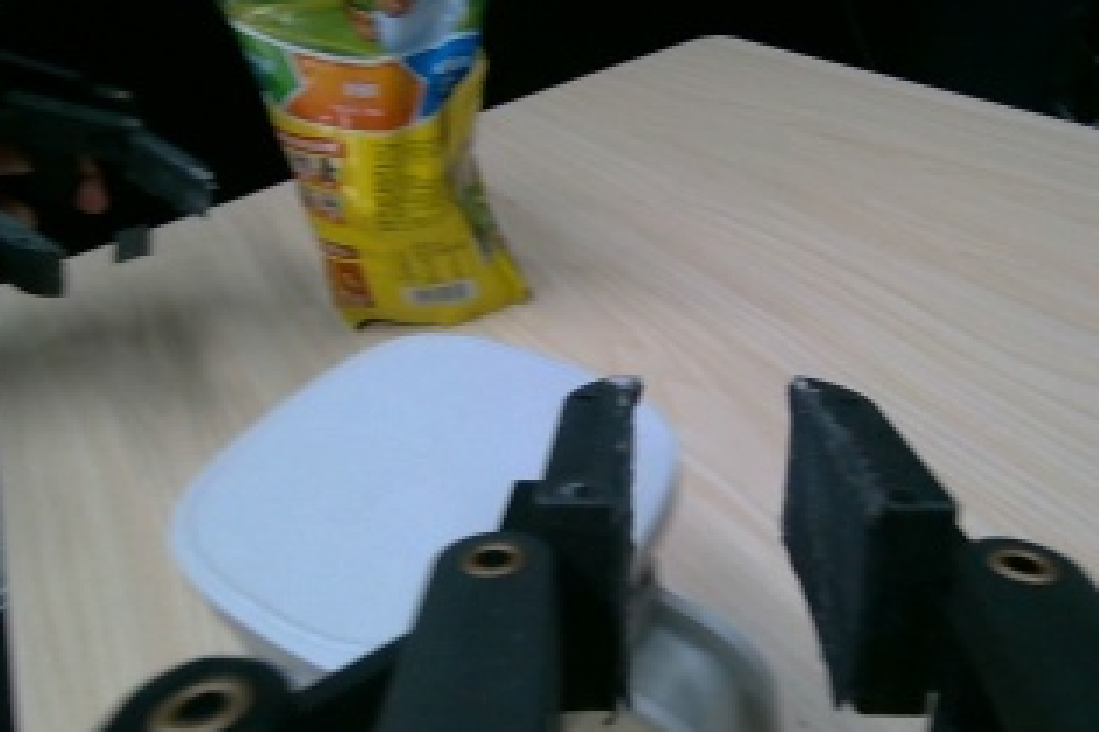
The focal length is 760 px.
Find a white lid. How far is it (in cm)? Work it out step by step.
Position in the image: (372, 474)
Edge pixels: (239, 624), (491, 342)
Span in the image = sqrt((491 - 239)**2 + (624 - 342)**2) = 378 px
True span ~ 7.5 cm
Distance = focal length * true span / span in the image = 760 * 7.5 / 378 = 15.1 cm
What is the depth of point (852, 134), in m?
0.499
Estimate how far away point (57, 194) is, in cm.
35.5
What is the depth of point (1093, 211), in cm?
39.7
